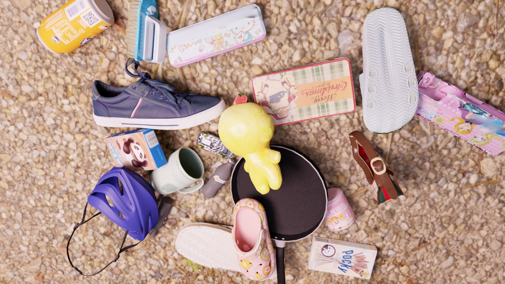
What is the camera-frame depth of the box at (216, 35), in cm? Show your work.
Edge pixels: (167, 52), (262, 20)
Actual size across the line of sight: about 20.9 cm
Size in the image = sqrt((262 - 167)^2 + (52 - 20)^2) = 100 px
Focal length: about 360 px
Distance from the camera = focal length * actual size / size in the image = 360 * 20.9 / 100 = 75.2 cm
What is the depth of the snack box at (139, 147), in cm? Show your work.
Edge pixels: (108, 149), (162, 149)
Actual size across the line of sight: about 12.0 cm
Size in the image = 162 - 108 = 54 px
Distance from the camera = focal length * actual size / size in the image = 360 * 12.0 / 54 = 80.0 cm
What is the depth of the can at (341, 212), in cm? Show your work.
Edge pixels: (337, 187), (337, 231)
Actual size across the line of sight: about 9.8 cm
Size in the image = 231 - 187 = 44 px
Distance from the camera = focal length * actual size / size in the image = 360 * 9.8 / 44 = 80.2 cm
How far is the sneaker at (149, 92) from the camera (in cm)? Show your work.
Edge pixels: (91, 97), (225, 104)
Actual size across the line of sight: about 28.1 cm
Size in the image = sqrt((225 - 91)^2 + (104 - 97)^2) = 134 px
Distance from the camera = focal length * actual size / size in the image = 360 * 28.1 / 134 = 75.5 cm
